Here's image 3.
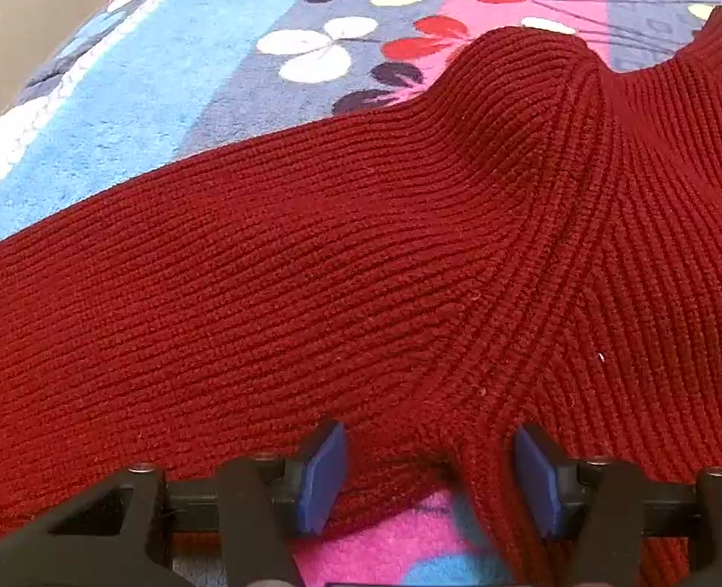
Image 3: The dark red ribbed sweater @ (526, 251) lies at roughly 177 mm from the camera.
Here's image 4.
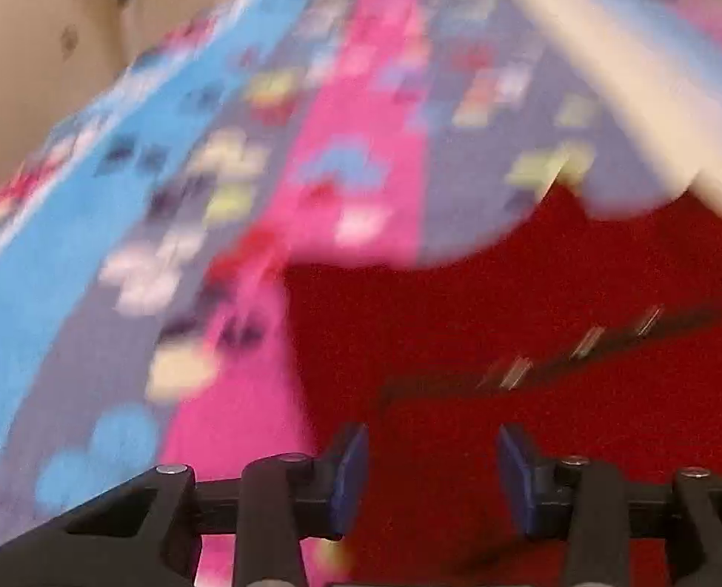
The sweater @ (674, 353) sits 214 mm from the camera.
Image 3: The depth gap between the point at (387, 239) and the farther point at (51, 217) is 36 mm.
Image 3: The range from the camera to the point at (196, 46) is 312 mm.
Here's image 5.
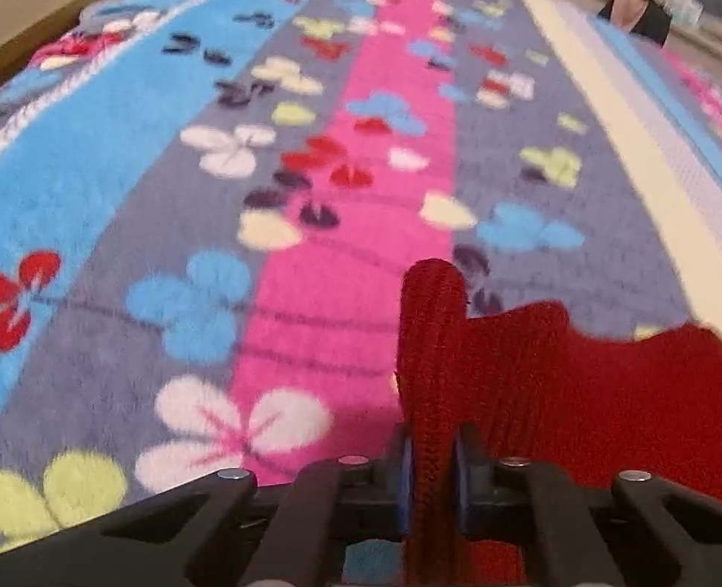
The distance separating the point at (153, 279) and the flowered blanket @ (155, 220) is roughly 48 mm.
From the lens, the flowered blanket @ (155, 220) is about 306 mm away.
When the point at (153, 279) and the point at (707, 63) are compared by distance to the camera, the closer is the point at (153, 279).
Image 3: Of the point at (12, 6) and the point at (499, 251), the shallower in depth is the point at (499, 251).
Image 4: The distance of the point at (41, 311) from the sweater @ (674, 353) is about 354 mm.
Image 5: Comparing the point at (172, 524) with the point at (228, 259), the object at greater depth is the point at (228, 259).
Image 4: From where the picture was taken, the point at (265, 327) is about 292 mm away.
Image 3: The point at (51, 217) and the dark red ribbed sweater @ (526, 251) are 205 mm apart.
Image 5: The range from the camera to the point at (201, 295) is 276 mm.
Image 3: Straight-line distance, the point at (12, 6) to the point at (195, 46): 1121 mm.
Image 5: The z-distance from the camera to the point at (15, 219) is 274 mm.
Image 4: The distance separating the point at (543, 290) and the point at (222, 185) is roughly 258 mm.
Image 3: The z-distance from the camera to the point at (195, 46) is 312 mm.
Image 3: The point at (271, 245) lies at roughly 195 mm from the camera.
